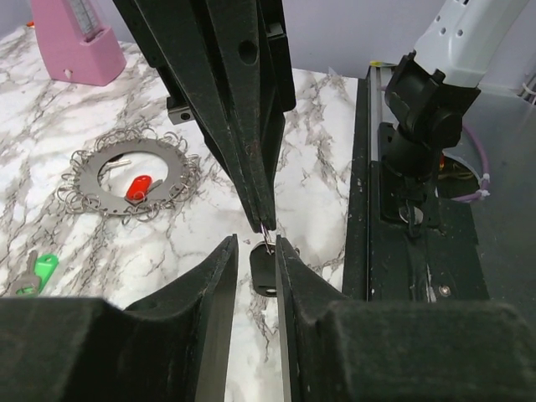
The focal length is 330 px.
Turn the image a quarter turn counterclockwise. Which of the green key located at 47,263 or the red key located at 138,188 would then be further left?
the red key
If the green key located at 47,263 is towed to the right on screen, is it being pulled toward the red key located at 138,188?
yes
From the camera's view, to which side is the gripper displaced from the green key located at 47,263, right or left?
right
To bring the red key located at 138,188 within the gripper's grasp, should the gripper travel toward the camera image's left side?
yes
